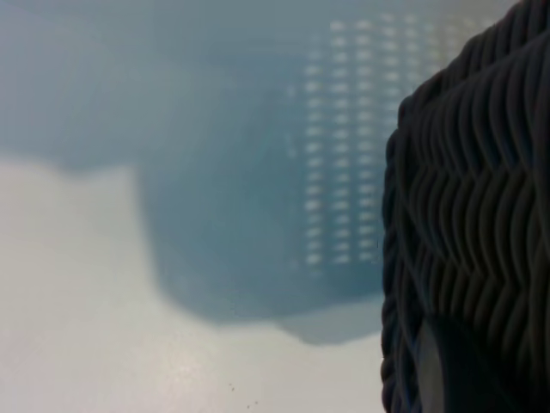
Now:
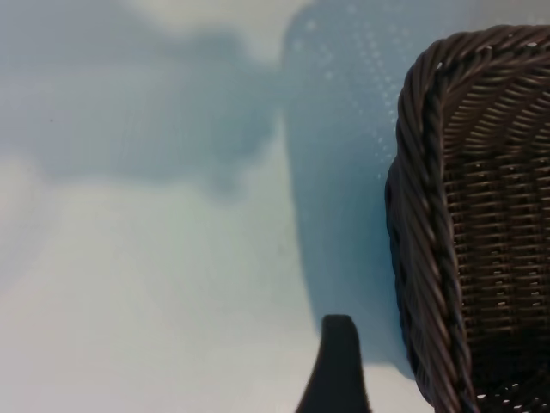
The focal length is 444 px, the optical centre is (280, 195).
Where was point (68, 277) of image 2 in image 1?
out of view
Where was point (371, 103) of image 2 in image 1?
[414, 11]
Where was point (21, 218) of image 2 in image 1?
out of view
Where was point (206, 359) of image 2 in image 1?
[152, 297]
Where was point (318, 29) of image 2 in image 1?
out of view
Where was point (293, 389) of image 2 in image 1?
[254, 347]
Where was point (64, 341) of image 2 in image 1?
out of view
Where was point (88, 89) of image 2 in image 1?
out of view
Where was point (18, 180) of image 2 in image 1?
out of view
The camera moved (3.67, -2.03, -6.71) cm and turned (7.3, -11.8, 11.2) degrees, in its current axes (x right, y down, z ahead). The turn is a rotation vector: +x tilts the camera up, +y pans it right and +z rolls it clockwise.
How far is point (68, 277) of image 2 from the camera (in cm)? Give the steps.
Match in image 1: out of view, so can't triangulate
Depth: about 23.3 cm
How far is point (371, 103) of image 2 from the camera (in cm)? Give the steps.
Match in image 1: (414, 11)
Lens distortion: small
Without the rotation = (414, 11) rotated by (-7.3, 11.8, -11.2) degrees = (476, 31)
Disparity in x = 476 - 371 = 105 px
Pixels from centre = 476 - 280 = 196 px
Depth = (focal length * move right - pixels from centre * move ahead) / disparity = (444 * 3.67 - 196 * (-6.71)) / 105 = (1629.48 - (-1315.16)) / 105 = 2944.64 / 105 = 28.0 cm
